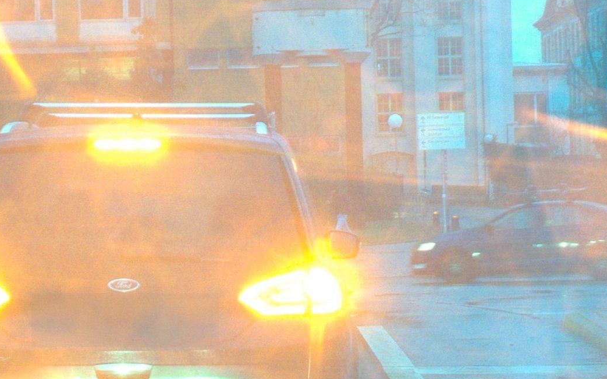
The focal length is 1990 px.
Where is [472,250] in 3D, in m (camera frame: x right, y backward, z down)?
(1.31, -15.45, 0.47)

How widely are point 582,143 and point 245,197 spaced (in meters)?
8.14

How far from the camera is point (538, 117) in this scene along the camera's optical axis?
50.5 ft

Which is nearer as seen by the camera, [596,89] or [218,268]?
[218,268]

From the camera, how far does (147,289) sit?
757cm

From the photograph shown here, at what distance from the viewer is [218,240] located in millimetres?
7607

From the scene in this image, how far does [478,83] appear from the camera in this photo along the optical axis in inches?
610

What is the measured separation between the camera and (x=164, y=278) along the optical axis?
7504mm

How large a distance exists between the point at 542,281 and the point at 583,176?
87 centimetres

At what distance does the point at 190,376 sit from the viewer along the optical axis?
24.6ft

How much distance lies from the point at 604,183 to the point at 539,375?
155 centimetres

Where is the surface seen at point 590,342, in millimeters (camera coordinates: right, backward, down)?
(2214, -15356, 1174)

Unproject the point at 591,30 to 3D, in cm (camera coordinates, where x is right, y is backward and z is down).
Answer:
(222, -1538, -122)

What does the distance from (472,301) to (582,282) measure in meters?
0.86

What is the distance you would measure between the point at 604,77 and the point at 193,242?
8333 mm

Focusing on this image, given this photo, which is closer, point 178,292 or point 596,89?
point 178,292

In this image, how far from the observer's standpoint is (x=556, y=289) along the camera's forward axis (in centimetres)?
1544

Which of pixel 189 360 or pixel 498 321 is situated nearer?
pixel 189 360

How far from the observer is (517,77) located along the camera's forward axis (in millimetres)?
15419

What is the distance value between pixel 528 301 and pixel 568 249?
509 millimetres

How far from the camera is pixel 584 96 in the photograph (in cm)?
1536
